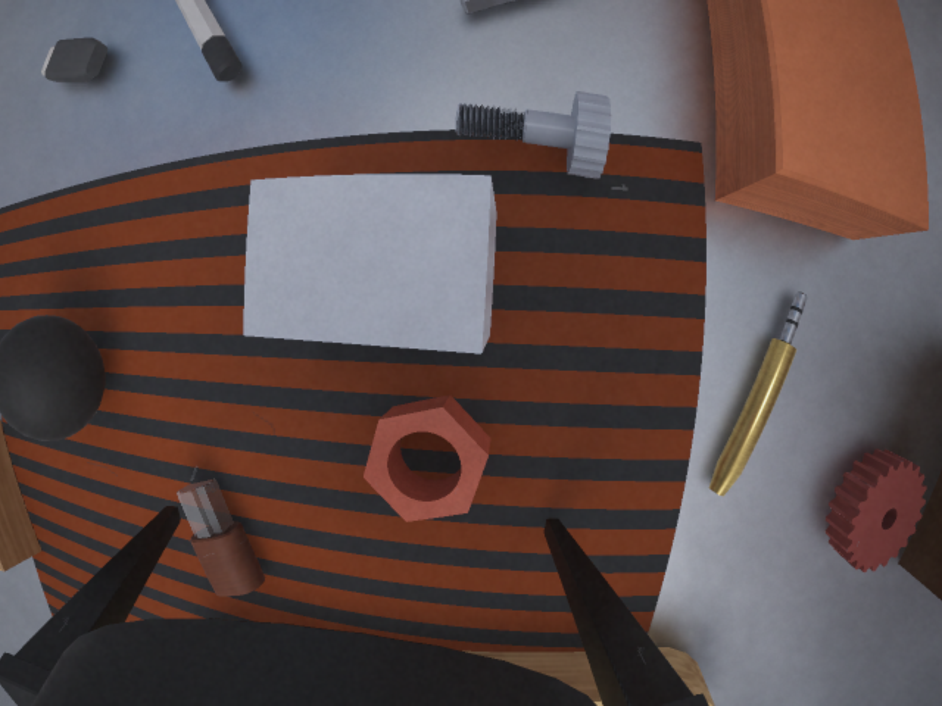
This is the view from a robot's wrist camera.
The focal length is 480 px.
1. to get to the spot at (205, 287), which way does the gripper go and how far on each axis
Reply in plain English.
To get to the spot at (205, 287): 4.5 cm to the left, 5.4 cm up and 3.4 cm forward.
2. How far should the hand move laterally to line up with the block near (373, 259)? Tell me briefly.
I'd say 0.7 cm to the right.
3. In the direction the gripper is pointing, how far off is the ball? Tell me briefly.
0.7 cm more.
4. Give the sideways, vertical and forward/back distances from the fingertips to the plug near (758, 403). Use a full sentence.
Head 9.8 cm to the right, 3.4 cm up and 0.8 cm back.
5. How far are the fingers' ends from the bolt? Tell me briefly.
10.2 cm, roughly.
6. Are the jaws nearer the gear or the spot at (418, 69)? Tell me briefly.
The spot at (418, 69) is the closer one.
